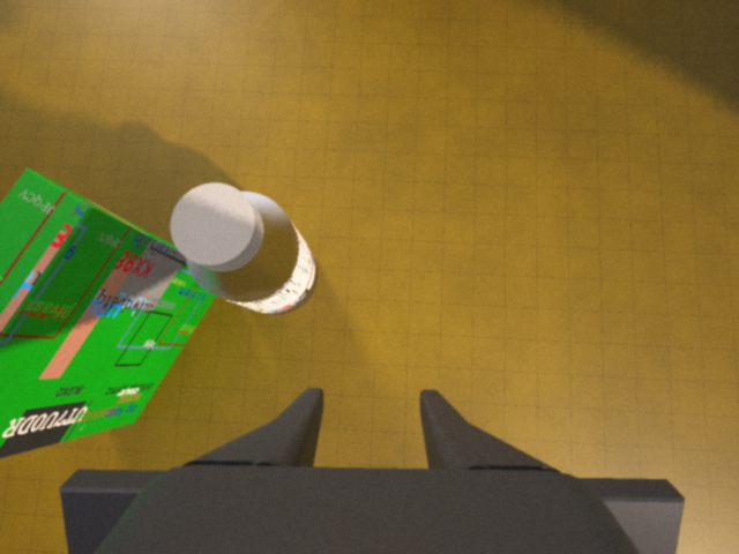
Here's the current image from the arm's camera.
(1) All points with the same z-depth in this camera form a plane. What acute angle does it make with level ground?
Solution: 9°
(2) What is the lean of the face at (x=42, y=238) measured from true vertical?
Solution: 90°
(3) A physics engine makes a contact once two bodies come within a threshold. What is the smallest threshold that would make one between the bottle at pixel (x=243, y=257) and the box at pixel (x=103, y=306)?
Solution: 0.005m
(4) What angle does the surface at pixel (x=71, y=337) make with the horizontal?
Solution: 90°
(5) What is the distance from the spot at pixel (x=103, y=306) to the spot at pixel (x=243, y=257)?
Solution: 0.056m
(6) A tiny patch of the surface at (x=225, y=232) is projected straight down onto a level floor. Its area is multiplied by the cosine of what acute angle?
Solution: 0°
